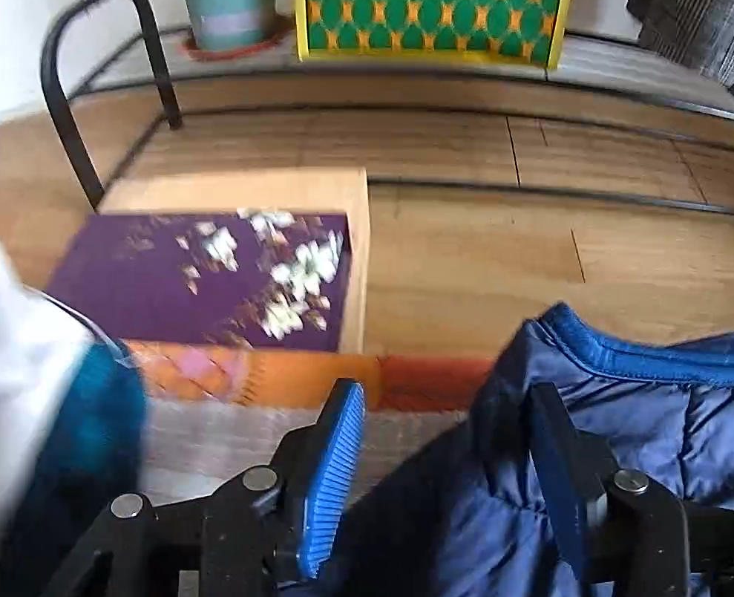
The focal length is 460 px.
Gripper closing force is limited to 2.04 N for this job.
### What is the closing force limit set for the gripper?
The gripper's closing force limit is 2.04 N.

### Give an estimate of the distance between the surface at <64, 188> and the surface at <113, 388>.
0.890 meters

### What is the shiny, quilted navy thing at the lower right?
A quilted garment, perhaps a jacket

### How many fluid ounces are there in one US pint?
16 fluid ounces

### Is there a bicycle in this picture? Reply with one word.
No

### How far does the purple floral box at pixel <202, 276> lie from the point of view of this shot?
0.378 meters

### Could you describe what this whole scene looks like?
A gripper with black jaws and blue ridged pads is held over a dark blue quilted garment lying on a striped cloth. Beyond it are a purple panel with white flowers and a wooden floor. A black metal rack at the back holds a pot and a green and orange patterned item with a yellow edge.

